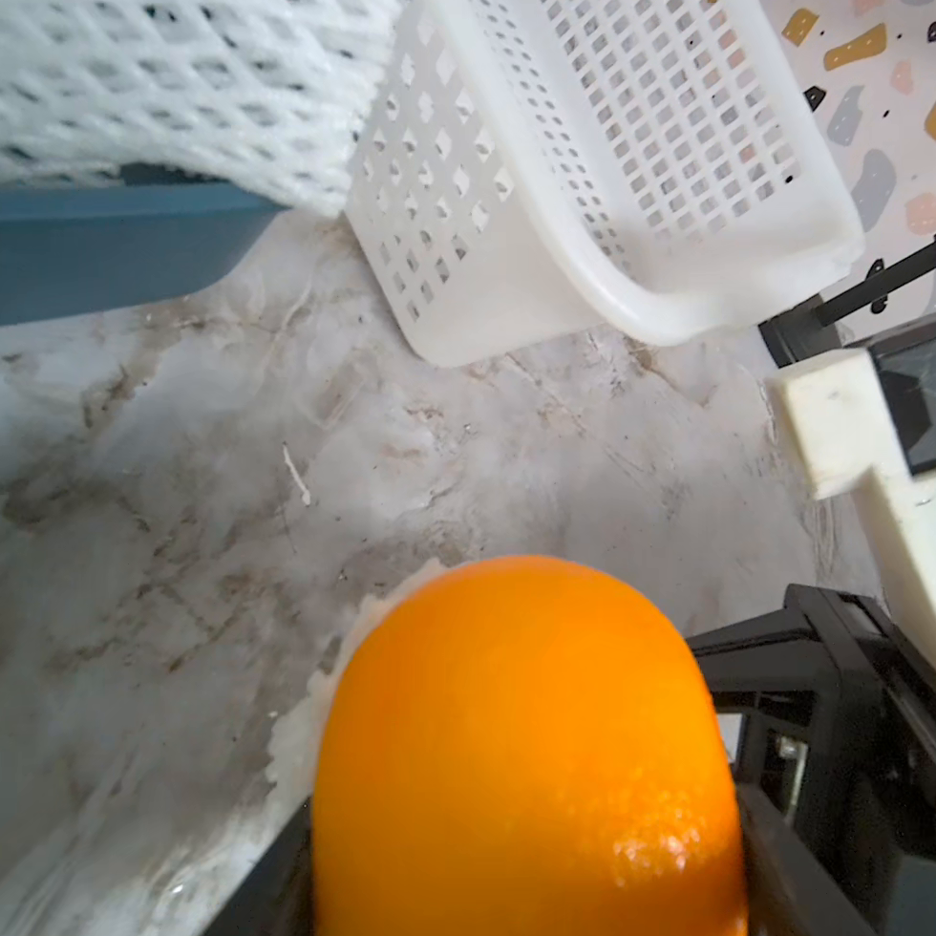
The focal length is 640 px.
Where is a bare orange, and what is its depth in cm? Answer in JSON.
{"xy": [527, 822], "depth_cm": 6.9}
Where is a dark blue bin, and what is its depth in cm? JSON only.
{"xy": [43, 261], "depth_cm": 12.4}
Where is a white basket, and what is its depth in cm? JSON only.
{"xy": [597, 173], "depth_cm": 36.0}
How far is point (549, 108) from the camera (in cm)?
35.3
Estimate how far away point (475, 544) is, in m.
0.231
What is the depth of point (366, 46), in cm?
13.0
